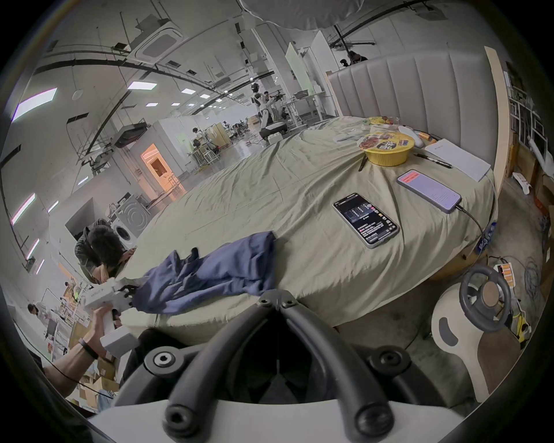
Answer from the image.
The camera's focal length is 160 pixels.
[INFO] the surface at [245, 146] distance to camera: 4.79 metres
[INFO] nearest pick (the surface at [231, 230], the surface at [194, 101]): The surface at [231, 230]
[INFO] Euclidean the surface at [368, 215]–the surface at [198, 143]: 6.79 metres
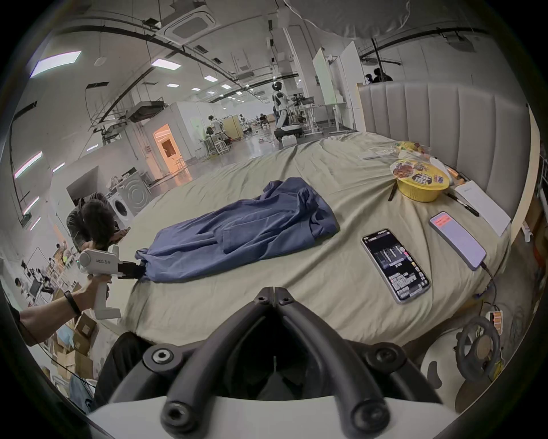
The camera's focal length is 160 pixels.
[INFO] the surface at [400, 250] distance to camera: 0.24 metres
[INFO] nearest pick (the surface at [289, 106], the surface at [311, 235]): The surface at [311, 235]
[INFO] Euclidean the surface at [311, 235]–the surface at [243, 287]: 0.17 metres
